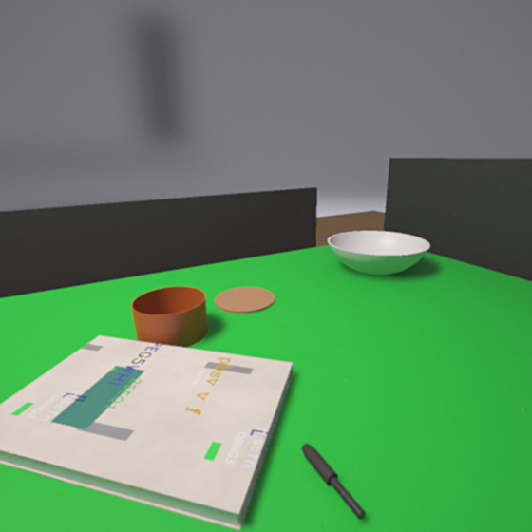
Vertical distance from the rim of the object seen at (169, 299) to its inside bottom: 42 millimetres
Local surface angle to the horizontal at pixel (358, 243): 53°
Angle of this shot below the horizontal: 18°
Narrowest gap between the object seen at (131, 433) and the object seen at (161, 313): 5 millimetres
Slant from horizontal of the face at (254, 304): 1°
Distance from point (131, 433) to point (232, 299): 292 millimetres
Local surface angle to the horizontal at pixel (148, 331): 89°
